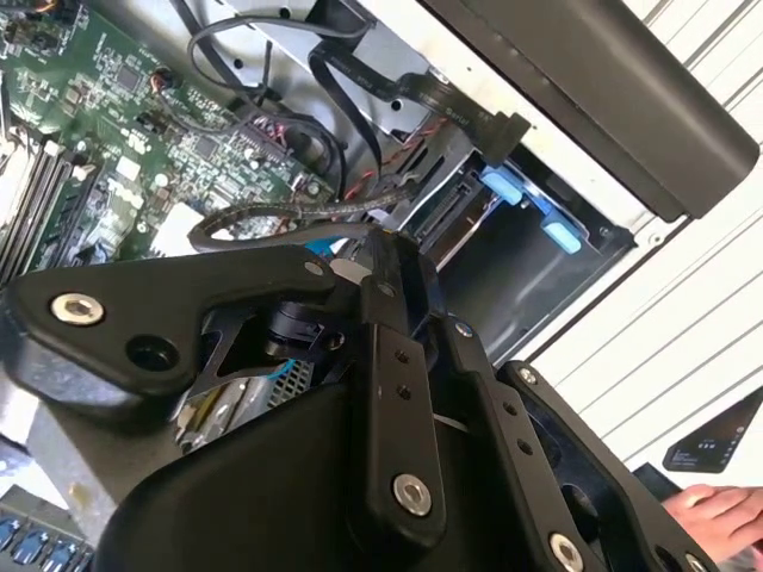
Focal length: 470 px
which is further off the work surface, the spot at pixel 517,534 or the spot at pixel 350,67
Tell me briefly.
It's the spot at pixel 517,534.
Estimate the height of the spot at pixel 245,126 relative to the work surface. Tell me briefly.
It's 0.016 m up.
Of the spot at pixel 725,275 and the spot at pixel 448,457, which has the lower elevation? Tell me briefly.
It's the spot at pixel 725,275.
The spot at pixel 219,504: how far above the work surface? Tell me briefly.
It's 0.282 m up.
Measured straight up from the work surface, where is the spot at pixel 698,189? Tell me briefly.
Its height is 0.164 m.
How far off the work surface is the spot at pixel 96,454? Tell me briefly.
Its height is 0.277 m.
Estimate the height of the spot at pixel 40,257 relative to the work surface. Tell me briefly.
Its height is 0.033 m.
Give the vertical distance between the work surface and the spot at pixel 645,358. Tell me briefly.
It's 0.000 m up.
